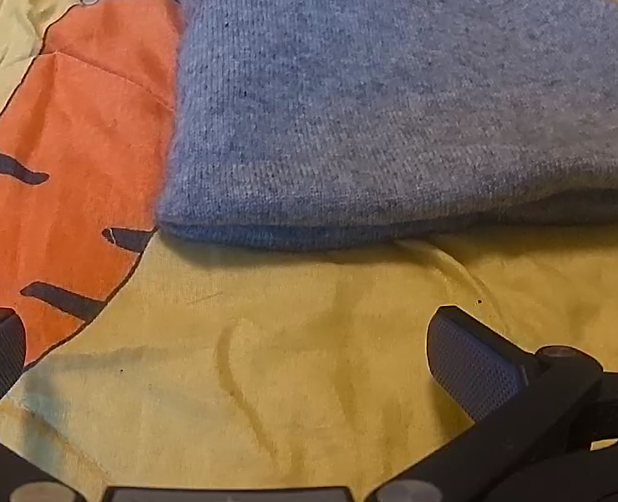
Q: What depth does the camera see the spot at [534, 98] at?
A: Roughly 21.8 centimetres
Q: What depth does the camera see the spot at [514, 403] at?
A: Roughly 8.6 centimetres
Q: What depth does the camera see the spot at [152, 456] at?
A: Roughly 14.8 centimetres
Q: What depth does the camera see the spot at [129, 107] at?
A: Roughly 21.8 centimetres
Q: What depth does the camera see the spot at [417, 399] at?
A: Roughly 16.5 centimetres
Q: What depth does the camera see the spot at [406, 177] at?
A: Roughly 18.3 centimetres
